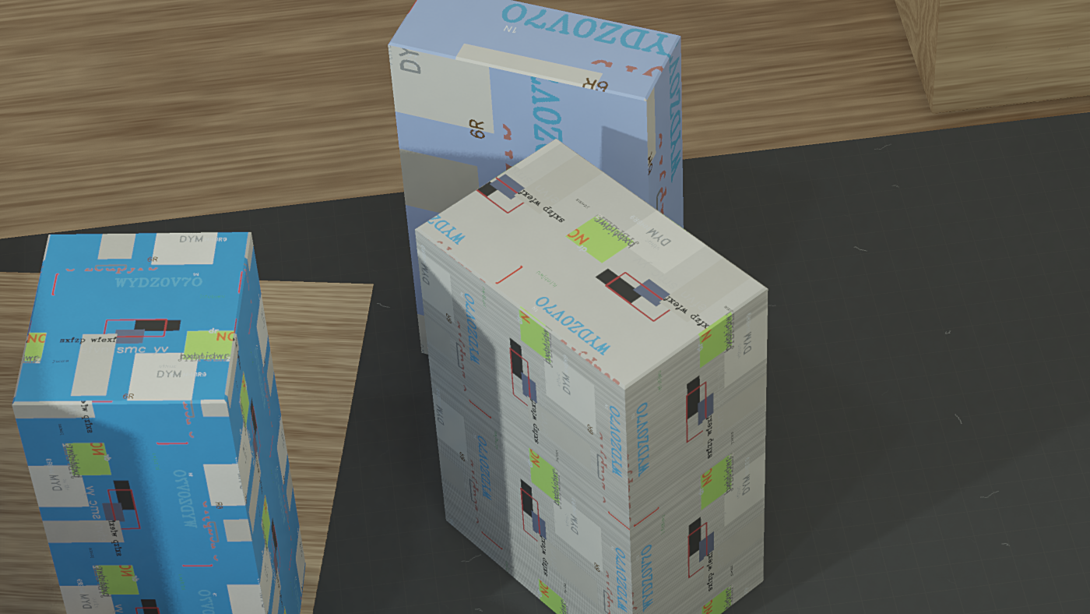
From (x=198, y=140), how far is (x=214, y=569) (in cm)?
130.9

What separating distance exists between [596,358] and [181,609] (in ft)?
0.564

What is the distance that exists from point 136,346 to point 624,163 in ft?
0.689

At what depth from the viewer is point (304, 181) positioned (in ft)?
7.229

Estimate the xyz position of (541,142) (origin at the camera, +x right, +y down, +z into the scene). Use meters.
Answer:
(-0.001, -0.060, 1.047)

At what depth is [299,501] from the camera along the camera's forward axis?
1.105 metres

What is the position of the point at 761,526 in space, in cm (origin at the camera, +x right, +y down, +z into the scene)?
(7.9, 8.0, 104.3)

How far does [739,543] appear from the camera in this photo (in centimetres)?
103.8

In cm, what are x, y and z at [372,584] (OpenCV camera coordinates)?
(-6.5, 10.4, 107.5)

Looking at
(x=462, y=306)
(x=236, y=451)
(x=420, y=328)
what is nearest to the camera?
(x=236, y=451)

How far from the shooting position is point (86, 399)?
905 millimetres

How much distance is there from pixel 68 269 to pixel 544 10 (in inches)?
8.35

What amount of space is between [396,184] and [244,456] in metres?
1.269

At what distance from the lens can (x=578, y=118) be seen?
1.032 m

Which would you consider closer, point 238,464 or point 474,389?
point 238,464

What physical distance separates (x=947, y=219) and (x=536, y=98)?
0.799 ft

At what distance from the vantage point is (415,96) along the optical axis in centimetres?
105.5

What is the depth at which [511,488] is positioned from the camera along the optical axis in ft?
3.391

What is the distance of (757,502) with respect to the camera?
1.031m

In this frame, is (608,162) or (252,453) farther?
(608,162)

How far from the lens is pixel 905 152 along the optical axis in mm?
1230

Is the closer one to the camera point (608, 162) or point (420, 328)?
point (608, 162)

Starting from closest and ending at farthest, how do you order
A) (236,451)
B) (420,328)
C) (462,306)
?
1. (236,451)
2. (462,306)
3. (420,328)
